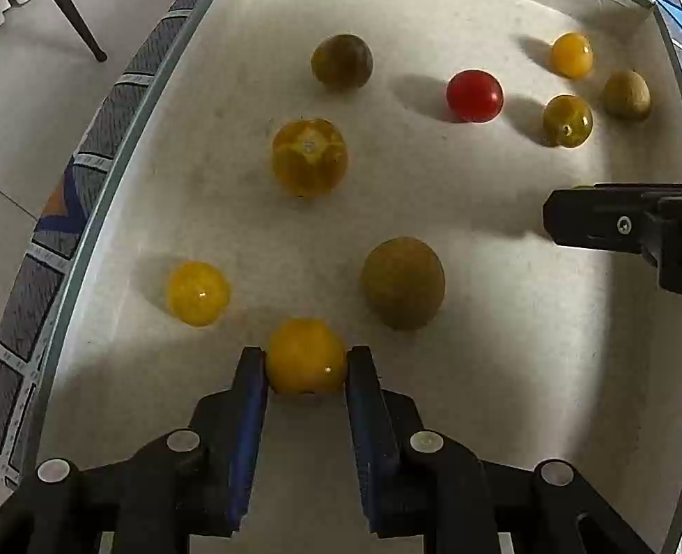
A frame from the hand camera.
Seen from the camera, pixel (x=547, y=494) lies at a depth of 6.1cm.
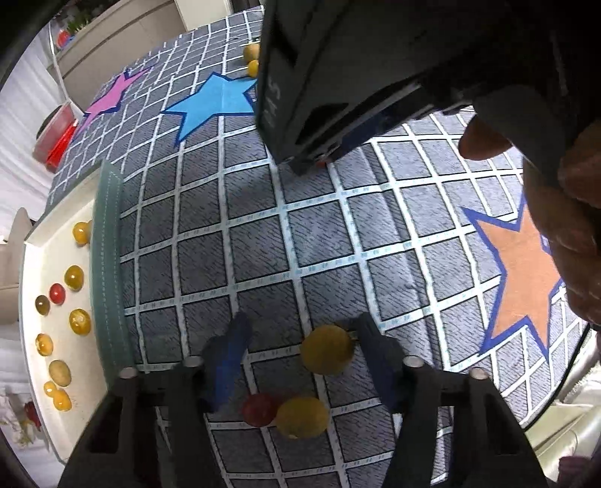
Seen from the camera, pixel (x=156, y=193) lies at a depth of 16.1cm.
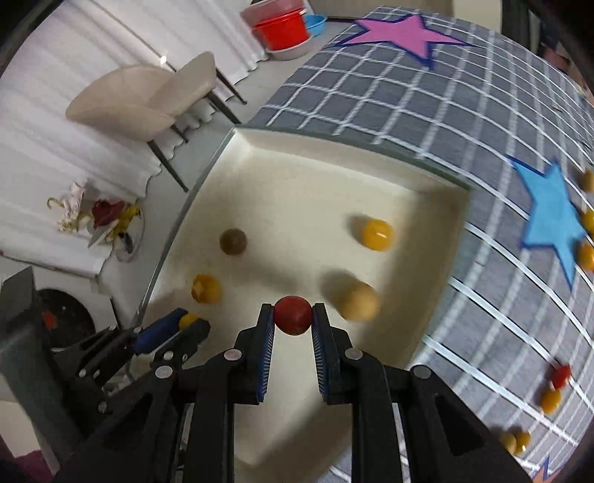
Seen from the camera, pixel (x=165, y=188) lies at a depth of 121.0cm.
